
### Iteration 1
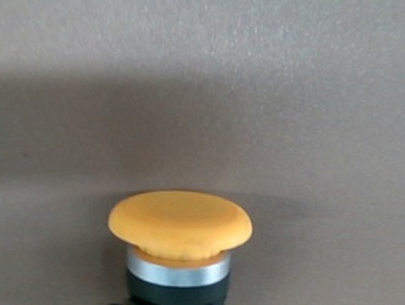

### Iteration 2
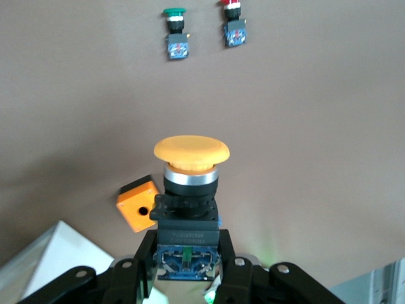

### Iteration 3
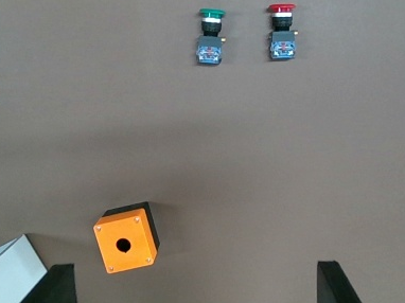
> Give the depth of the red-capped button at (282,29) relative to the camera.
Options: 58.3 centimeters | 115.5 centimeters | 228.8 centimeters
58.3 centimeters
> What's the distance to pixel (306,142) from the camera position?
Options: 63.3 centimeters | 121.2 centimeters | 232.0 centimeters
63.3 centimeters
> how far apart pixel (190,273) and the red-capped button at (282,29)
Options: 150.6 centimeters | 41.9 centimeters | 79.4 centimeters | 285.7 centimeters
41.9 centimeters
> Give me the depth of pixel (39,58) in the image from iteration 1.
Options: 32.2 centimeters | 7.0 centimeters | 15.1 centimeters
15.1 centimeters
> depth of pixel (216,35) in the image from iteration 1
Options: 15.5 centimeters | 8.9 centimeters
15.5 centimeters
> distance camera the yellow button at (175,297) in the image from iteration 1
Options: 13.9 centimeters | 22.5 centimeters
13.9 centimeters
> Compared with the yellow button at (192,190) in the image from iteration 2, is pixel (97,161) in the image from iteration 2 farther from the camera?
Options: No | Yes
Yes
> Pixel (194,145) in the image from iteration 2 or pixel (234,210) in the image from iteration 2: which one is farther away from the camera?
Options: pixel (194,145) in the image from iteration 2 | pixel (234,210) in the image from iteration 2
pixel (234,210) in the image from iteration 2
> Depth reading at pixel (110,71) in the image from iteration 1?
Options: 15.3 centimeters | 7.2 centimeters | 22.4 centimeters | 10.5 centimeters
15.3 centimeters
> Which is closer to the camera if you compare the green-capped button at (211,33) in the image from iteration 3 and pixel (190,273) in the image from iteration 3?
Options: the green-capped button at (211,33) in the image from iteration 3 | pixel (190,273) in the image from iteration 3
the green-capped button at (211,33) in the image from iteration 3
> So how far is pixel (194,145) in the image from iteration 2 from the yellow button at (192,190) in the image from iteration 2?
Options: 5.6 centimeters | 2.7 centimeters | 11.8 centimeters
2.7 centimeters
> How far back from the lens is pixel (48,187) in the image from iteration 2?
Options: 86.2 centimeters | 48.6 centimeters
48.6 centimeters
